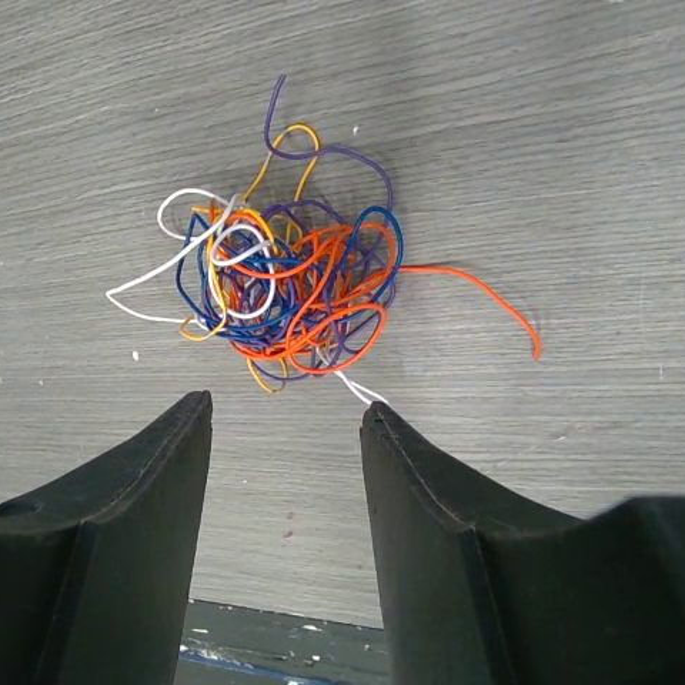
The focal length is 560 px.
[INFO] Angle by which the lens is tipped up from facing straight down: 28°
